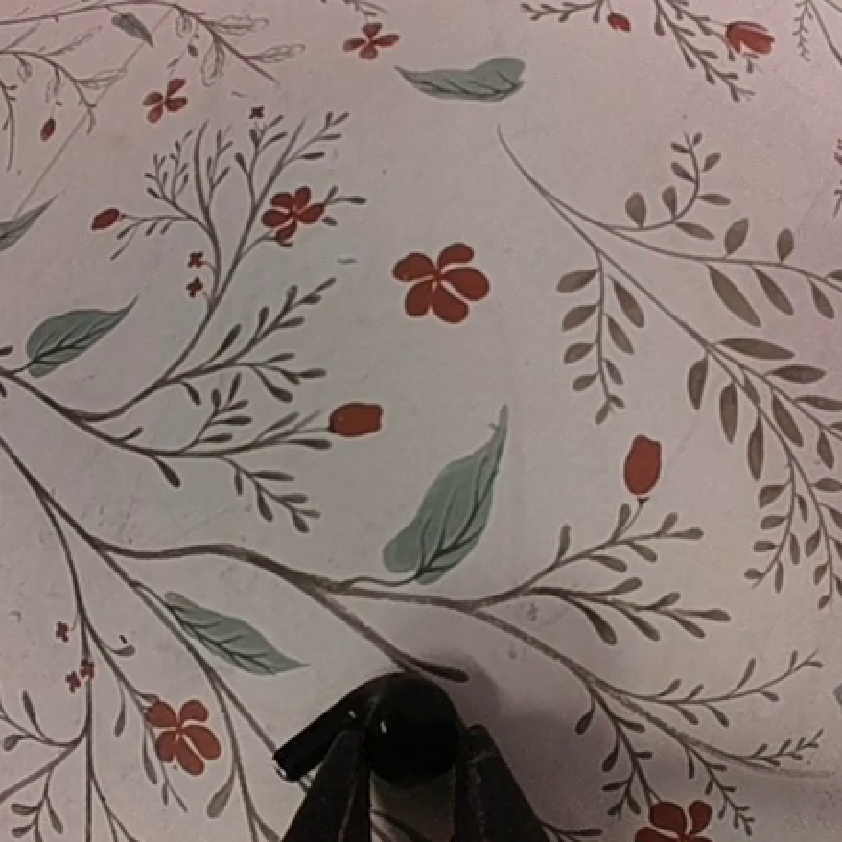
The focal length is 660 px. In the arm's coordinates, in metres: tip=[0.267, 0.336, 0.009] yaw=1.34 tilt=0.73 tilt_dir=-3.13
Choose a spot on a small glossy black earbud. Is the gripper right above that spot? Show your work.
Small glossy black earbud: pixel (405, 718)
Spot straight below the gripper: (416, 746)
Gap right in the image ≈ 0.001 m
Gap up in the image ≈ 0.006 m
Image right, in the arm's axes = (cos(yaw), sin(yaw)) = (cos(1.34), sin(1.34)) = (0.229, 0.973)
Image up, in the arm's axes = (-sin(yaw), cos(yaw)) = (-0.973, 0.229)
Move = gap right · image right + gap up · image up = 0.001 · (0.229, 0.973) + 0.006 · (-0.973, 0.229) = (-0.006, 0.002) m
New position = tip + move = (0.267, 0.336) + (-0.006, 0.002) = (0.261, 0.338) m
Length of the move = √((-0.006)² + 0.002²) = 0.006 m
Lined up (within 0.02 m)? 0.006 < 0.02, so yes
